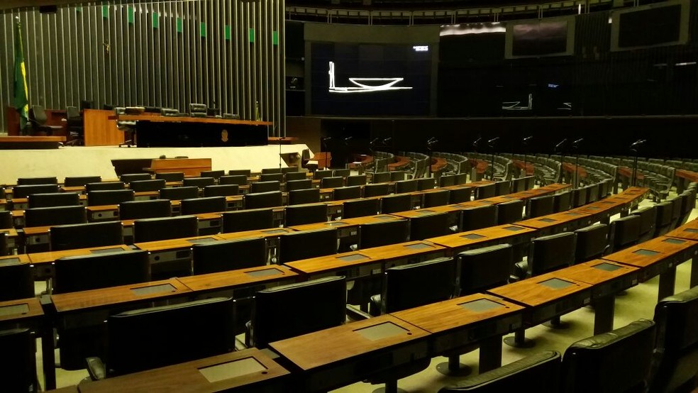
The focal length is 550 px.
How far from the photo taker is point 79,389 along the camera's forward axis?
177cm

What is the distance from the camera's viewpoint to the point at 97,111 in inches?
476

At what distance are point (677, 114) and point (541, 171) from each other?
6.24 meters

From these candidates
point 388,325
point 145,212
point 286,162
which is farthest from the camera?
point 286,162

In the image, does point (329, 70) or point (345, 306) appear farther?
point (329, 70)

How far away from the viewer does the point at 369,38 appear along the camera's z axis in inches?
798

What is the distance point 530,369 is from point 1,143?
10210 mm

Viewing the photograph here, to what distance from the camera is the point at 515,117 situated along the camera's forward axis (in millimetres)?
18547

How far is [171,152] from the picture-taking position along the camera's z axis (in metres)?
11.0

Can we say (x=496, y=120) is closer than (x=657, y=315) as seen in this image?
No

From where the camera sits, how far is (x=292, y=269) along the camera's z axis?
3295 millimetres

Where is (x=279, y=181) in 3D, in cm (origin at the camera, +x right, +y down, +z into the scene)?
(-105, -22, 830)

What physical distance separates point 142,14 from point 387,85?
8876 mm

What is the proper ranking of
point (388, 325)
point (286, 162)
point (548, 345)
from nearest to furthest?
point (388, 325)
point (548, 345)
point (286, 162)

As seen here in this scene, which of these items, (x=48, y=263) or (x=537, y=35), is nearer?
(x=48, y=263)

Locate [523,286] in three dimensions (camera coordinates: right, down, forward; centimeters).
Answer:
(94, 49, 296)

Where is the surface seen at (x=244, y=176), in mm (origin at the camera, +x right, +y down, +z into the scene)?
(-1615, -312, 8453)

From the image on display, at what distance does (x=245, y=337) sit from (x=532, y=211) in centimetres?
381

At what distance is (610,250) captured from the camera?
463 cm

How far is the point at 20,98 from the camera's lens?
11.6m

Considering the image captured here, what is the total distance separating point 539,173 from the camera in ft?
41.3

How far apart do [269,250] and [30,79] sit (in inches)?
493

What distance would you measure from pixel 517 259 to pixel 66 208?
13.7 ft
